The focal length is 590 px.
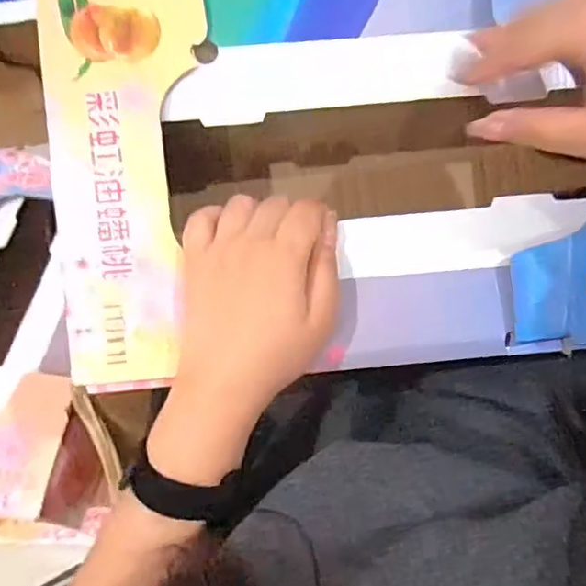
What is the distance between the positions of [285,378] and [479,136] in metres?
0.170

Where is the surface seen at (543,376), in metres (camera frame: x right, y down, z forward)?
(0.173, 0.057, 0.392)

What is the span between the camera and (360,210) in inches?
17.62

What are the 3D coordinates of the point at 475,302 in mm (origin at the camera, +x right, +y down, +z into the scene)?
(114, 6, 358)

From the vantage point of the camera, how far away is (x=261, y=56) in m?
0.363

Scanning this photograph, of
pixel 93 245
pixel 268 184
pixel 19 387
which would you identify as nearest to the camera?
pixel 93 245

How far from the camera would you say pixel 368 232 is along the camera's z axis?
1.189 ft

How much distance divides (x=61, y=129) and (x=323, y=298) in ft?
0.611

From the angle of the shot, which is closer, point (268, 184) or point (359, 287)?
point (359, 287)

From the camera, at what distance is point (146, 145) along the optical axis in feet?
1.182

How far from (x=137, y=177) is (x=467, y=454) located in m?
0.251

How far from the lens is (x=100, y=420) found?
484mm

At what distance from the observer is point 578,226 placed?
34.2 centimetres

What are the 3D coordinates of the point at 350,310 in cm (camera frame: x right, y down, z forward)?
(3.6, 1.1, 36.2)

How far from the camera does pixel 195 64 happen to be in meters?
0.361

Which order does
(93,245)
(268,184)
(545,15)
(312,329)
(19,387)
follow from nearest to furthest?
1. (545,15)
2. (312,329)
3. (93,245)
4. (268,184)
5. (19,387)

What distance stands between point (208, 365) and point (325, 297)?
0.249 ft

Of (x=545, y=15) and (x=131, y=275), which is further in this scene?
(x=131, y=275)

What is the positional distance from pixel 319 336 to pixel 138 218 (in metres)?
0.131

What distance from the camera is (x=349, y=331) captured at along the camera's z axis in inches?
14.25

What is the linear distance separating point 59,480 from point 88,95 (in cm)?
35.8

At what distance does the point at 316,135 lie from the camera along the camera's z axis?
44.7 centimetres

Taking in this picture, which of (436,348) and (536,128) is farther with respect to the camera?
(436,348)
